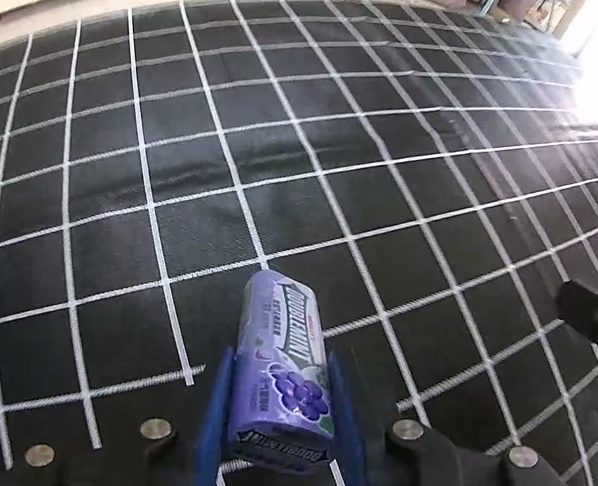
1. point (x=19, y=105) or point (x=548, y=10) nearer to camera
point (x=19, y=105)
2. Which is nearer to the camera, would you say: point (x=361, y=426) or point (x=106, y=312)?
point (x=361, y=426)
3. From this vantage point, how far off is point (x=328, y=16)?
13.2 inches
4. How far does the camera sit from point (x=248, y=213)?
8.3 inches
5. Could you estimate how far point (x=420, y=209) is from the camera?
9.2 inches
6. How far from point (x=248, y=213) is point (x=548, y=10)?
100.9 inches
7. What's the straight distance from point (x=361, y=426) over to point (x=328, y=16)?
14.5 inches
